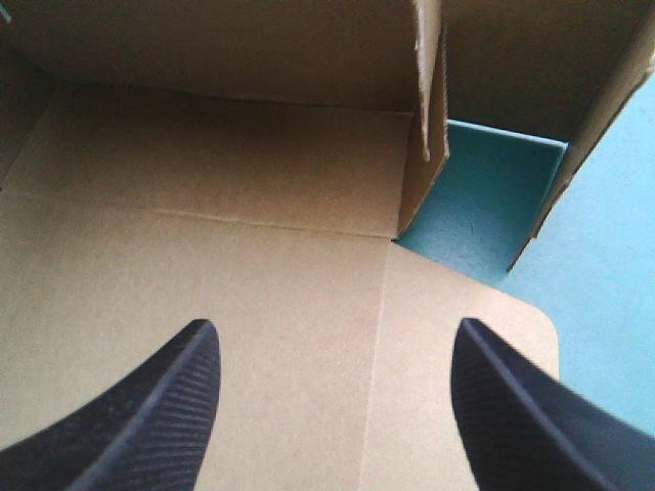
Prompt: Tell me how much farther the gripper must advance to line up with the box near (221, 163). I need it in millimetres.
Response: 238

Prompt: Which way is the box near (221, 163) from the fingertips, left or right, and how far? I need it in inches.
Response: left: 2.9

